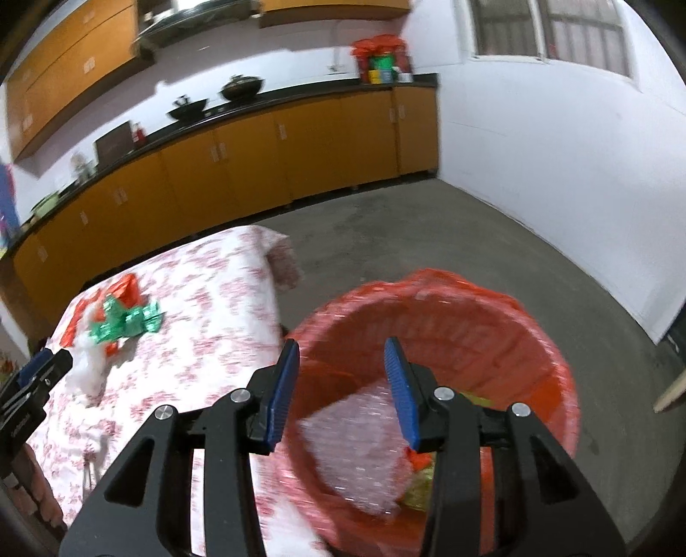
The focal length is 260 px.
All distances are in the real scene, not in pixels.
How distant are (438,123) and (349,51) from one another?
965mm

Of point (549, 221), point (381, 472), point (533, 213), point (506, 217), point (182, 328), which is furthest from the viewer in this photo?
point (506, 217)

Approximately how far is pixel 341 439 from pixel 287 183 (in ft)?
5.33

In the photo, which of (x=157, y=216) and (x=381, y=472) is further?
(x=157, y=216)

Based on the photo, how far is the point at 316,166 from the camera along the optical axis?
5.233ft

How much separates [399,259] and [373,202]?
661 millimetres

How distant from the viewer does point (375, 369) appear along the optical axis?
321 millimetres

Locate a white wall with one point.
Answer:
(558, 150)

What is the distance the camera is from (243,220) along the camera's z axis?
66.69 inches

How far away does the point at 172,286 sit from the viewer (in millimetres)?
368

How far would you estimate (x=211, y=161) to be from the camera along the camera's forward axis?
1.35 m

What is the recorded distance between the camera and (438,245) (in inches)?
47.78

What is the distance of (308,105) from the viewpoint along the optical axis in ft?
4.40

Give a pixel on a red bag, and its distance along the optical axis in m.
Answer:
[533, 328], 0.219 m

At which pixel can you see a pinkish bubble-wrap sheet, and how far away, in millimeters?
[356,437], 240 millimeters

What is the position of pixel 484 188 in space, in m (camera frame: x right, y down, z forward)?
(0.920, -0.588, 1.470)

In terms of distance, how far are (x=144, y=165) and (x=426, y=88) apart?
1.94 m

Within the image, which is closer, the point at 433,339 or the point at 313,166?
the point at 433,339

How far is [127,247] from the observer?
1.41 m

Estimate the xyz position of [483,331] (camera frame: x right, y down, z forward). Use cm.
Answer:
(16.3, 6.1, 27.2)
